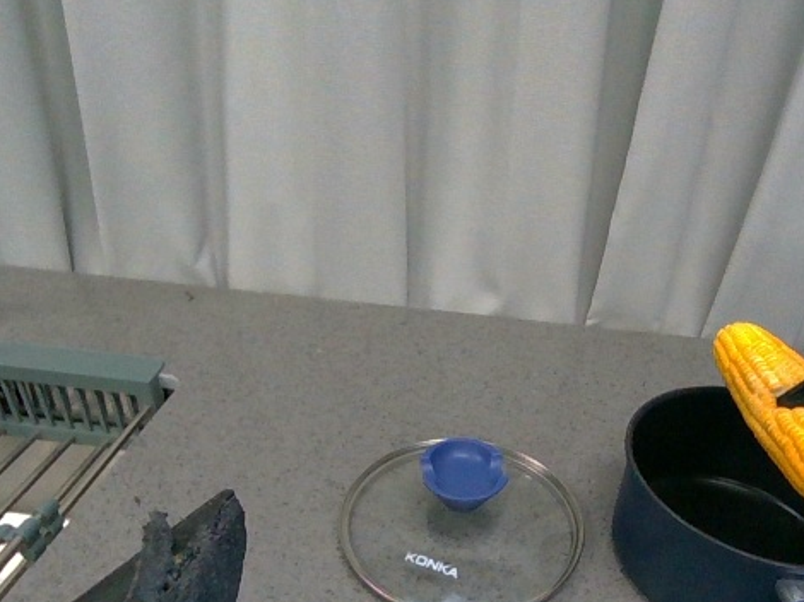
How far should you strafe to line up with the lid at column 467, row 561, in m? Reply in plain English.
To line the gripper up with the lid at column 467, row 561, it needs to move 0.005 metres to the left.
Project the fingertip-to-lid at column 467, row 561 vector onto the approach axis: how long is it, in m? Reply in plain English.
The fingertips would draw level with the lid at column 467, row 561 after a forward move of 0.257 metres.
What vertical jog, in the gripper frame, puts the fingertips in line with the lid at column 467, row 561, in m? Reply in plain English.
According to the wrist camera, the lid at column 467, row 561 sits relative to the claw's center line at 0.257 metres down.
